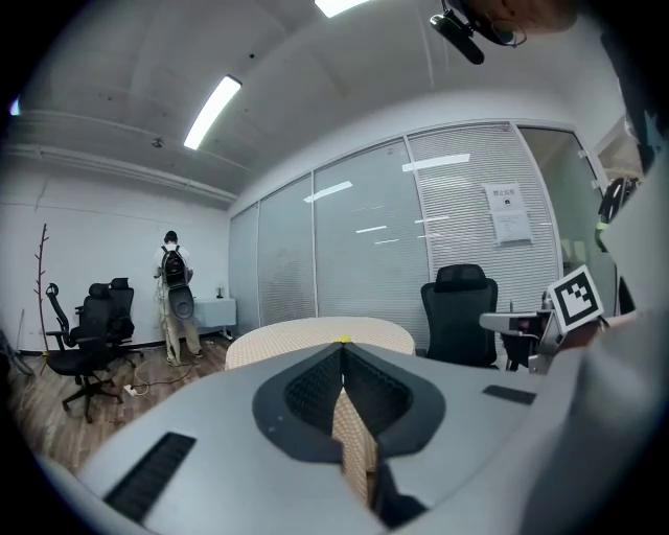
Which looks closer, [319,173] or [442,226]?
[442,226]

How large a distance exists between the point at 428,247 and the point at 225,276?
3353 millimetres

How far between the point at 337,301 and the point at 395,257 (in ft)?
2.20

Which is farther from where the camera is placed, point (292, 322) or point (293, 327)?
point (292, 322)

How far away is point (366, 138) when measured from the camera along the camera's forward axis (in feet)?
4.51

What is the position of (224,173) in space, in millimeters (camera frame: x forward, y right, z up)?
(2554, -2287, 1888)

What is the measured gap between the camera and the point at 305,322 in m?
1.18

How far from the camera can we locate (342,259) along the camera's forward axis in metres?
1.47

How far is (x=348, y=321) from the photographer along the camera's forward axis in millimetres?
1133

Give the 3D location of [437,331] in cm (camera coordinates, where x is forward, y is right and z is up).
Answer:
(88.8, 65.8, -42.8)

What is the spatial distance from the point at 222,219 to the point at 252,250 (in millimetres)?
1334

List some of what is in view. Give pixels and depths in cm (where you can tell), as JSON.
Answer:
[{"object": "table", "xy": [283, 340], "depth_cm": 81.5}, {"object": "backpack", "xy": [174, 268]}]

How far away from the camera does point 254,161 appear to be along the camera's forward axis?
8.038ft

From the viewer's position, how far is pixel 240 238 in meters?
2.48

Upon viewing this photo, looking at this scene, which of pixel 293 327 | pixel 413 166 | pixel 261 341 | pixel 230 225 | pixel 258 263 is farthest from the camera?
pixel 230 225

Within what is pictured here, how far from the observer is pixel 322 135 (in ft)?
5.49

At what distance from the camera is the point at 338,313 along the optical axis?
1.47 metres

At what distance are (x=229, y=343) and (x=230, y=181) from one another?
3.16 m
